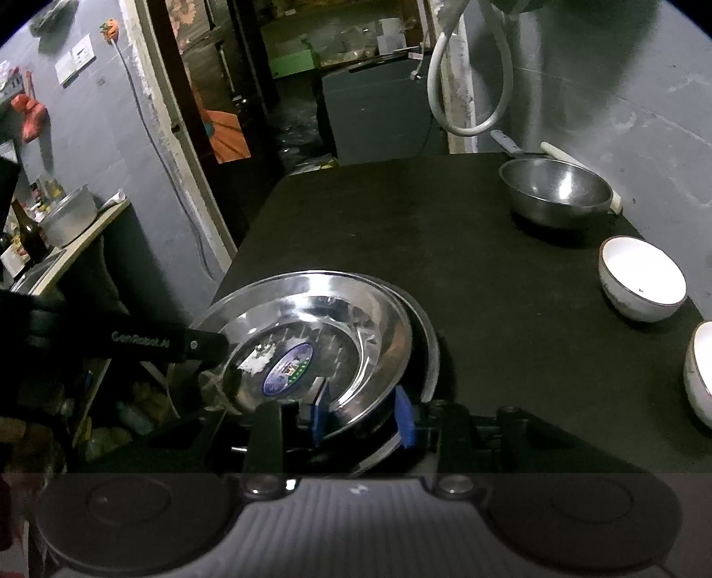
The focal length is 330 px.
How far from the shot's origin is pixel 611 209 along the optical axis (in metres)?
0.315

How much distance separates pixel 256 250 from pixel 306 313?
0.185 metres

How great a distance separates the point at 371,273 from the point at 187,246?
86.1 centimetres

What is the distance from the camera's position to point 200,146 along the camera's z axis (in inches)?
31.66

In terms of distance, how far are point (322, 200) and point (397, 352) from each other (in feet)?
1.075

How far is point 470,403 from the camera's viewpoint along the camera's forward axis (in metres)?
0.195

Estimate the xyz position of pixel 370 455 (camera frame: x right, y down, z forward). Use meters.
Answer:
(0.004, 0.072, 0.149)

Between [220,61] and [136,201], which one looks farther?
[220,61]

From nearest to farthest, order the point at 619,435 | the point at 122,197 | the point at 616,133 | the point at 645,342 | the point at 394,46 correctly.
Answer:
the point at 619,435
the point at 645,342
the point at 616,133
the point at 122,197
the point at 394,46

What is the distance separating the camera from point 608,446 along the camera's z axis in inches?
5.79

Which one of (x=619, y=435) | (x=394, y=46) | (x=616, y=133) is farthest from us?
(x=394, y=46)

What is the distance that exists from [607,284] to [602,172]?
252mm

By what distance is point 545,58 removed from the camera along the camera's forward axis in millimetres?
379

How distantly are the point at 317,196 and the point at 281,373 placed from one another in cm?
32.5

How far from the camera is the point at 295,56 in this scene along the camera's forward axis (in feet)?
4.725

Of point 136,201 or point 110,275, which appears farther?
point 110,275

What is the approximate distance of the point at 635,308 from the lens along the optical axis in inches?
7.39

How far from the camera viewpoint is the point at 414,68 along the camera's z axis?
2.793ft

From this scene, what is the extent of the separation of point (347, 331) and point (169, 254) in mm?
994

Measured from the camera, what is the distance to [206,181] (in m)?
0.853

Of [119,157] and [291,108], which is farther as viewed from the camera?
[291,108]

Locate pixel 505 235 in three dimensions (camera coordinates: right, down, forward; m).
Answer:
(0.147, -0.072, 0.312)

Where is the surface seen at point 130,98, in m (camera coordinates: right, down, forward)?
(-0.617, -0.556, 0.587)
